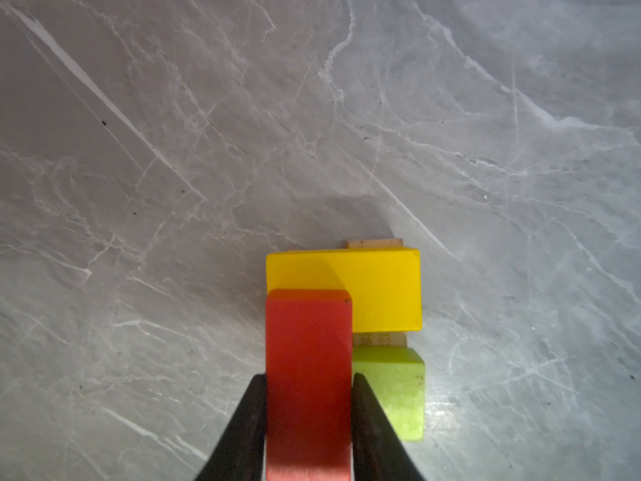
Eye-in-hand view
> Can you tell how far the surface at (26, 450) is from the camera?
Roughly 137 mm from the viewpoint.
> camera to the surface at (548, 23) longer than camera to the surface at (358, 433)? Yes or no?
Yes
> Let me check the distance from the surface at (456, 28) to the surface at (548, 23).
44 mm
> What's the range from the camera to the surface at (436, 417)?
It's roughly 140 mm from the lens.
